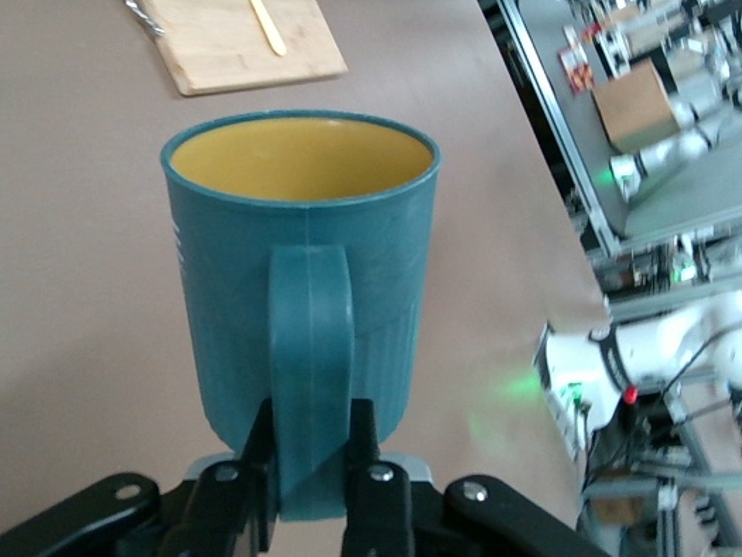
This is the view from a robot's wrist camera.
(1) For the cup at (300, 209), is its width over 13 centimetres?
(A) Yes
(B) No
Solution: B
